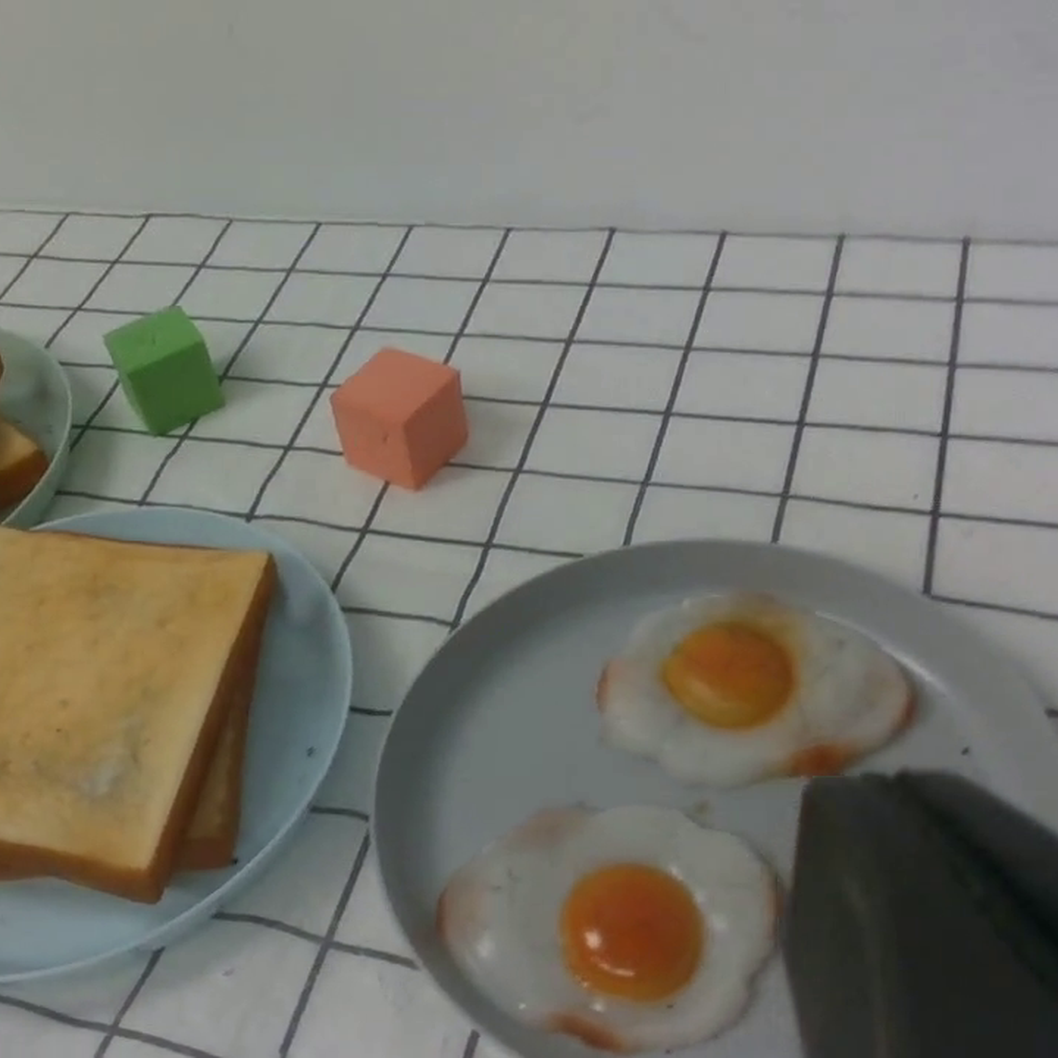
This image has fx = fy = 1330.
<question>How wide do my fingers need to spread to hold the pink cube in millimetres? Roughly is fine.</question>
<answer>Roughly 55 mm</answer>
